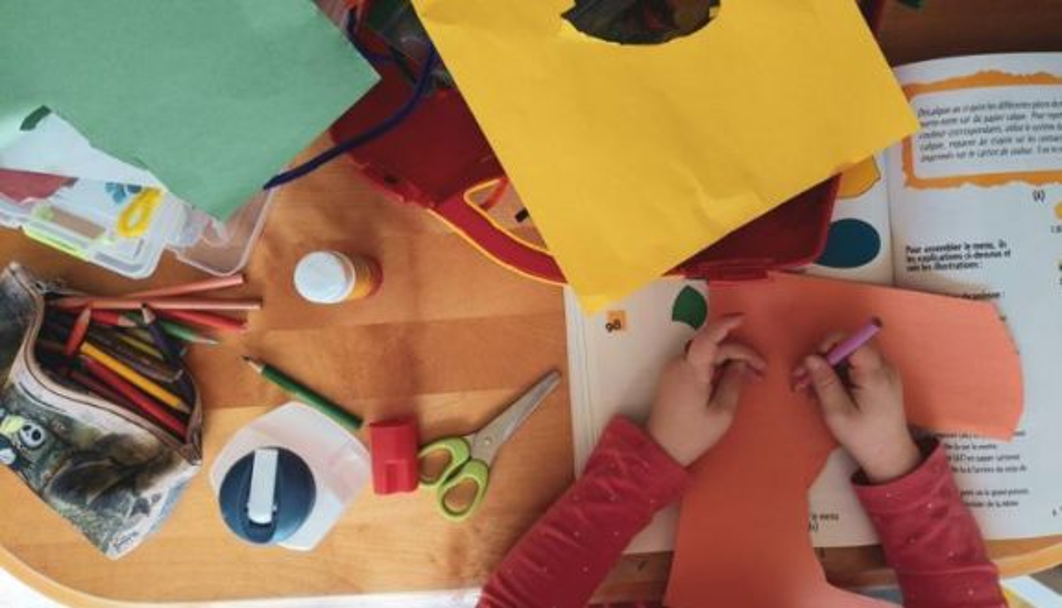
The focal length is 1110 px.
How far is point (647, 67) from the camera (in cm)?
58.3
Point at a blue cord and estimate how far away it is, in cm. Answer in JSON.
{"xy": [368, 132], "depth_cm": 71.5}
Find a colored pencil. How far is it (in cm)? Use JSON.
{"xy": [159, 304], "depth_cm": 77.1}
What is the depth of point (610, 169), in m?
0.593
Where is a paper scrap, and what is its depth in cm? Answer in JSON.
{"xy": [796, 435], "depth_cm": 76.2}
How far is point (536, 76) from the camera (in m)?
0.583
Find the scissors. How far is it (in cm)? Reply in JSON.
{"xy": [481, 449], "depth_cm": 76.2}
